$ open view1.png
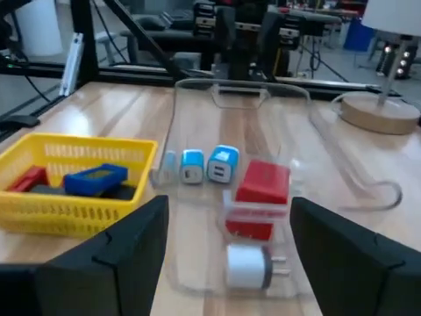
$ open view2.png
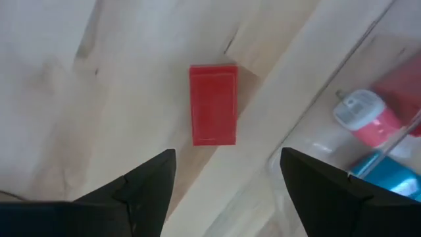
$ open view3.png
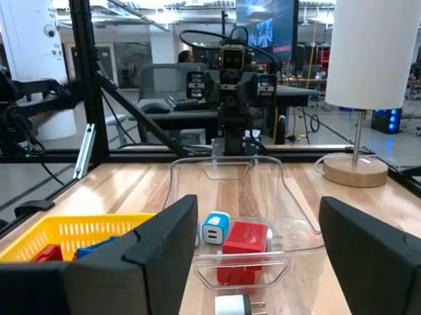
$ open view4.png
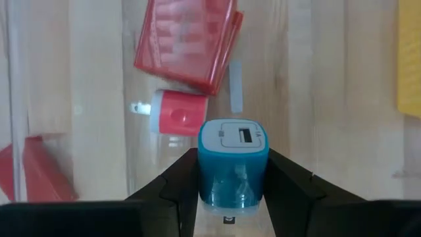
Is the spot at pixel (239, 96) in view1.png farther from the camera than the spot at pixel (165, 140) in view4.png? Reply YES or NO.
YES
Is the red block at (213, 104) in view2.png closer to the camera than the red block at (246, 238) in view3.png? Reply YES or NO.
YES
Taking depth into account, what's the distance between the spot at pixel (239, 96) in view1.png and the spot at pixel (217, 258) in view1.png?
48.1 cm
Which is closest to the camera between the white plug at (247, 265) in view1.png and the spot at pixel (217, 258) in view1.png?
the white plug at (247, 265) in view1.png
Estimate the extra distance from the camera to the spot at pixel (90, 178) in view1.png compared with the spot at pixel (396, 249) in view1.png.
21.8 cm
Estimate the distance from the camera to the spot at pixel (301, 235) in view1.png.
9.5 cm
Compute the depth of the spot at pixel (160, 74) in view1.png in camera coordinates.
71.6 cm
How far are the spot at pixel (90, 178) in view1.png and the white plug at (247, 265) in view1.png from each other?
17.5 cm
